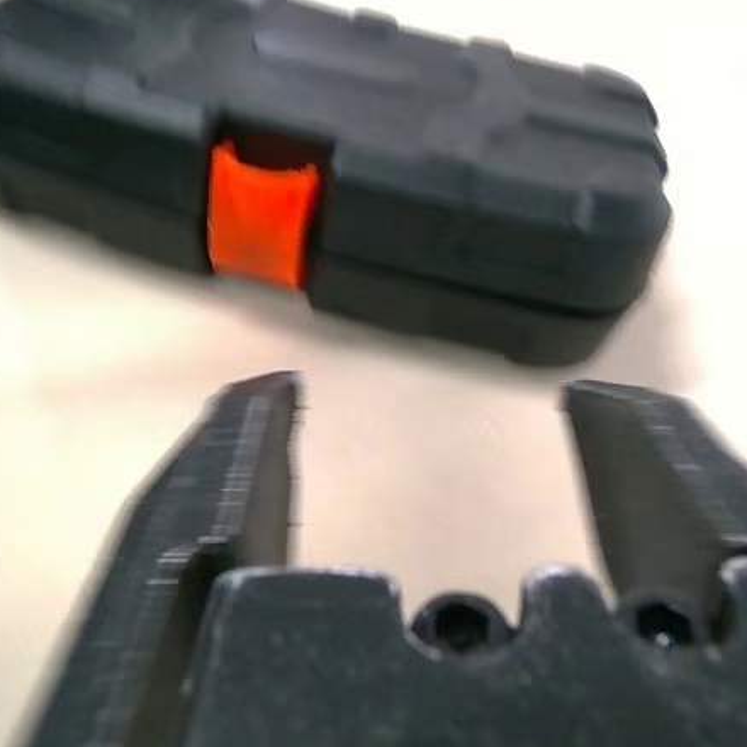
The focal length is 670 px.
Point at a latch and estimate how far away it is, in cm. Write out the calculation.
Location: (263, 211)
Endpoints: (210, 205), (309, 222)
Size in pixels = √((309 - 210)² + (222 - 205)²) = 100 px
Physical size ≈ 3.0 cm
Distance from the camera = focal length · physical size / size in pixels = 670 · 3.0 / 100 = 20.1 cm
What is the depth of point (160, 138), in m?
0.187
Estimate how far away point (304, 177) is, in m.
0.187
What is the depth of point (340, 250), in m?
0.197
